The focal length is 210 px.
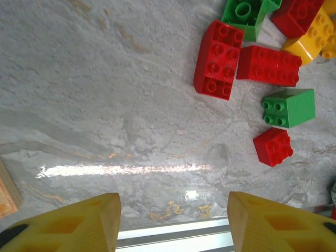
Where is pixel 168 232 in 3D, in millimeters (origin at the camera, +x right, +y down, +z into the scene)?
(-2, 112, 216)

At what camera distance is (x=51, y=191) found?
169 millimetres

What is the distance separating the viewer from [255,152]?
9.39 inches

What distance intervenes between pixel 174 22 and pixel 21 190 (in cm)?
18.8

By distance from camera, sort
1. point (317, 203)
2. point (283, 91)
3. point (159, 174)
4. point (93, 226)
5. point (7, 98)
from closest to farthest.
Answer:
point (93, 226)
point (7, 98)
point (159, 174)
point (283, 91)
point (317, 203)

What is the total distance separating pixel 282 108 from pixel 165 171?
0.431 ft

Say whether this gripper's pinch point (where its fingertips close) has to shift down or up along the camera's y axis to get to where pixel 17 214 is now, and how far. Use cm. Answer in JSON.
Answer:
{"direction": "down", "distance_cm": 3.6}

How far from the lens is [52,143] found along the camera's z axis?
0.163 m

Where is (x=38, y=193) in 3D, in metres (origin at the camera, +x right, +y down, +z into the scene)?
(-0.108, 0.055, 0.166)

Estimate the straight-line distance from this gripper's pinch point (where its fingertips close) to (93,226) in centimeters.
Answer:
3.8

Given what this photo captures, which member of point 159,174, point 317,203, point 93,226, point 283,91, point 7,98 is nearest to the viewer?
point 93,226

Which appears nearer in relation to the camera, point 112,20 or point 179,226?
point 112,20

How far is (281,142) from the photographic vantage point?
22.2 centimetres

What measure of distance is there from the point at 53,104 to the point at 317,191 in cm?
34.6

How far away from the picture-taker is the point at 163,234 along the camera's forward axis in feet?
0.705

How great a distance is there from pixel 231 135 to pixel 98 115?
0.136 m

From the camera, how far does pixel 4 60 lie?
0.144 meters

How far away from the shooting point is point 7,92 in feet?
0.484

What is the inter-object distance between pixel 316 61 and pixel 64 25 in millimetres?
274

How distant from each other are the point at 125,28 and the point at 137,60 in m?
0.027

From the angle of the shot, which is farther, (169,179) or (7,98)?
(169,179)

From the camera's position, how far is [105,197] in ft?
0.272

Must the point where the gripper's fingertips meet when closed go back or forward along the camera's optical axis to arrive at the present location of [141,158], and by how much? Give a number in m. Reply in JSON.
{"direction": "forward", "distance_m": 0.099}

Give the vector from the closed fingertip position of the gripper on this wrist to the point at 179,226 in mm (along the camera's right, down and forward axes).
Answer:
(9, 73, 127)

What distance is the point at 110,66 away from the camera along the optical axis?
6.64 inches

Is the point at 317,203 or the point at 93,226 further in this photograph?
the point at 317,203

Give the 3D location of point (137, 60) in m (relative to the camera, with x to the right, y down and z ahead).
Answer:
(-0.028, -0.056, 0.175)
